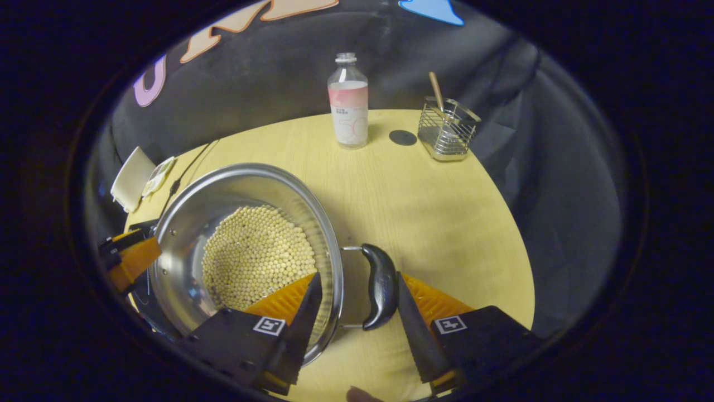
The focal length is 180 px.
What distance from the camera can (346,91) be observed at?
21.0 cm

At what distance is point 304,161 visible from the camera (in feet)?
0.98

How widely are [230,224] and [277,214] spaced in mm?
84

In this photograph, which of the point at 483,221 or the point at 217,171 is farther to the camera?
the point at 483,221

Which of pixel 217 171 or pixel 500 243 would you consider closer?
pixel 217 171

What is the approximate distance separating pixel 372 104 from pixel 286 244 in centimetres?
41.1

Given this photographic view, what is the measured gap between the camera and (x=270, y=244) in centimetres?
20.4

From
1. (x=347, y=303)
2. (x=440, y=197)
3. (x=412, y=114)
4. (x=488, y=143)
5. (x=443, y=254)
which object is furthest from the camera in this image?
(x=488, y=143)

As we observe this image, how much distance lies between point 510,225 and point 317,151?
14.84 inches

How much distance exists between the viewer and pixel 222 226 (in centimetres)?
20.9

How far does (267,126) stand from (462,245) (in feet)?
1.67

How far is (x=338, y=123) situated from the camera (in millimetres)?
266

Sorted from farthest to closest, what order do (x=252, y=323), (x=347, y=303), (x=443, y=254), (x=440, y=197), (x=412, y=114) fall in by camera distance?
1. (x=412, y=114)
2. (x=440, y=197)
3. (x=443, y=254)
4. (x=347, y=303)
5. (x=252, y=323)

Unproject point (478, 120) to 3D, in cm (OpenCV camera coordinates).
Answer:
(19.6, -15.6, 21.0)

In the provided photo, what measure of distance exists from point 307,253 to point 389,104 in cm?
43.2

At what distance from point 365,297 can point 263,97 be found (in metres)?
0.49

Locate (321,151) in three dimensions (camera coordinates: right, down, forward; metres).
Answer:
(-0.066, -0.112, 0.310)

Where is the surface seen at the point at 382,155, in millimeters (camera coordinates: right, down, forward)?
(44, -100, 301)

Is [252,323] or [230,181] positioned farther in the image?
[230,181]

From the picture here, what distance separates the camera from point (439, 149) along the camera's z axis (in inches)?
10.68

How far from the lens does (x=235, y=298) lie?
16.1 centimetres

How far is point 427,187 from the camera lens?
0.26m

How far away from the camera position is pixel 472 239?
21.0 cm
